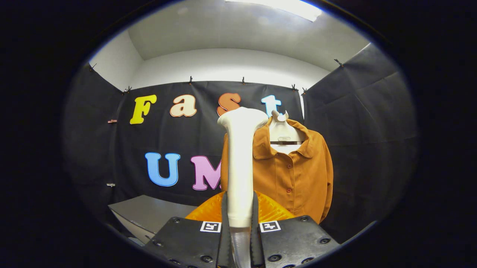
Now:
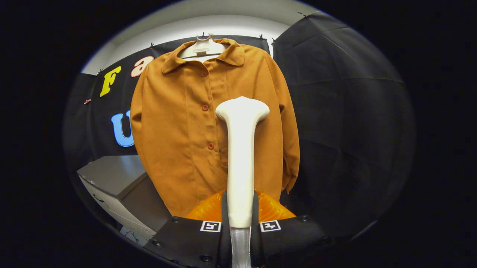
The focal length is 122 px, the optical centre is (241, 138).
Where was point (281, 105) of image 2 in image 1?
[328, 182]
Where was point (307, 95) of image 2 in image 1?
[334, 155]
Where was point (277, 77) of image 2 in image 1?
[328, 161]
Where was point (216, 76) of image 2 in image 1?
[297, 166]
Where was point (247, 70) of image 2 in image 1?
[314, 160]
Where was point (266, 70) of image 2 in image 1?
[323, 157]
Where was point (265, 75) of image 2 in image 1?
[323, 162]
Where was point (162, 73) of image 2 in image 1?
[254, 155]
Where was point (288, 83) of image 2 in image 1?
hidden
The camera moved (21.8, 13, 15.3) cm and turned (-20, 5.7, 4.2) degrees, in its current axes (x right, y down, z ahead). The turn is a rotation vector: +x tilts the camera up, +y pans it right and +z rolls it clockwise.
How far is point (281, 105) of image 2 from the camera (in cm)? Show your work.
Match in image 1: (328, 182)
Lens distortion: too large to triangulate
Depth ≈ 29.6 cm
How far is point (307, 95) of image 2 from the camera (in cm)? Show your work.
Match in image 1: (334, 155)
Lens distortion: too large to triangulate
Depth ≈ 60.9 cm
